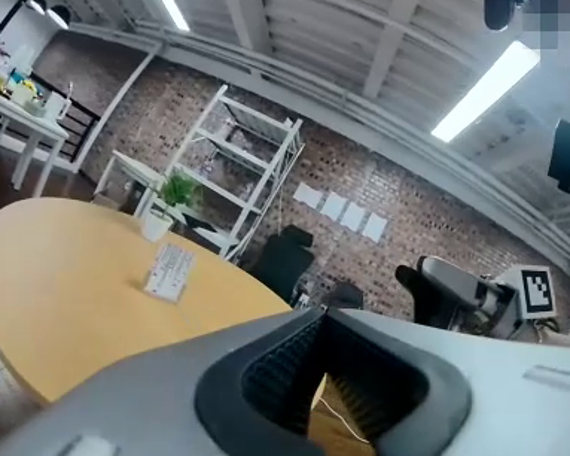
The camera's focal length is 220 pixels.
<question>In this picture, how far from the camera is the spot at x=219, y=160?
(1) 2.85 metres
(2) 1.54 metres
(3) 9.77 metres
(4) 5.28 metres</question>
<answer>1</answer>
<question>In this picture, how far from the camera is the small potted plant at x=171, y=197?
(1) 0.84 metres
(2) 0.45 metres
(3) 1.55 metres
(4) 0.25 metres</question>
<answer>1</answer>
<question>In this picture, how far from the camera is the spot at x=488, y=121?
(1) 3.37 metres
(2) 1.67 metres
(3) 0.41 metres
(4) 0.83 metres</question>
<answer>2</answer>
<question>In this picture, how far from the camera is the spot at x=493, y=210?
(1) 5.04 metres
(2) 2.39 metres</question>
<answer>2</answer>
<question>In this picture, how far from the camera is the spot at x=439, y=246?
(1) 1.75 metres
(2) 3.69 metres
(3) 2.54 metres</question>
<answer>3</answer>
<question>In this picture, how far from the camera is the spot at x=292, y=295?
(1) 4.26 metres
(2) 1.25 metres
(3) 0.68 metres
(4) 2.31 metres</question>
<answer>4</answer>
<question>Does the spot at x=347, y=303 sit beyond the 3.5 metres mark from the camera?
(1) No
(2) Yes</question>
<answer>1</answer>
<question>Please tell me the depth of the spot at x=145, y=119 as seen from the camera.
(1) 1.53 metres
(2) 3.04 metres
(3) 6.07 metres</question>
<answer>2</answer>
